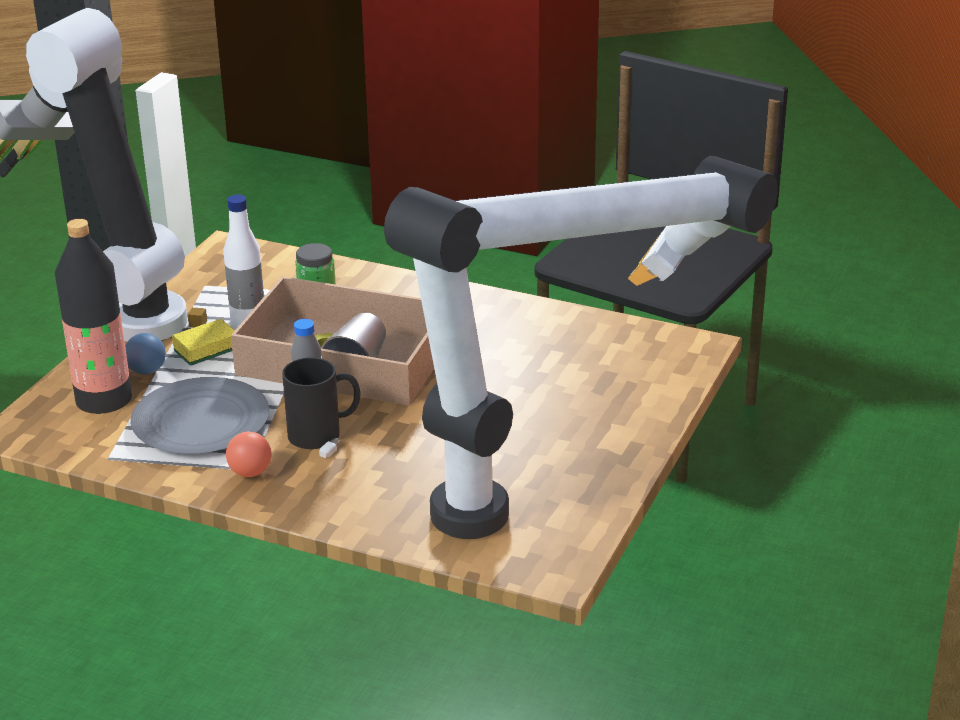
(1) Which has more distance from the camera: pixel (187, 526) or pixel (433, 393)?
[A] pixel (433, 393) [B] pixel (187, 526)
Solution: B
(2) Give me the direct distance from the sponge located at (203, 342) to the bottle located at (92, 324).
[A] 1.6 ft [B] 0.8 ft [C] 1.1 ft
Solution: B
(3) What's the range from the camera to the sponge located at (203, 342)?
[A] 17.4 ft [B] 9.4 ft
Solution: B
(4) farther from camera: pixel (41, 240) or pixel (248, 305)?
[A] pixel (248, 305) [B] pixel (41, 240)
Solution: B
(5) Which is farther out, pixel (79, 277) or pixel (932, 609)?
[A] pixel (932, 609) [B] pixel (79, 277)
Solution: A
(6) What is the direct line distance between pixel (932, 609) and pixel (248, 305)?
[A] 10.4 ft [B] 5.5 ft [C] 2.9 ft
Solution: B
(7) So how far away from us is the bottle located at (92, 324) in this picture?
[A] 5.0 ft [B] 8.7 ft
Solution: B
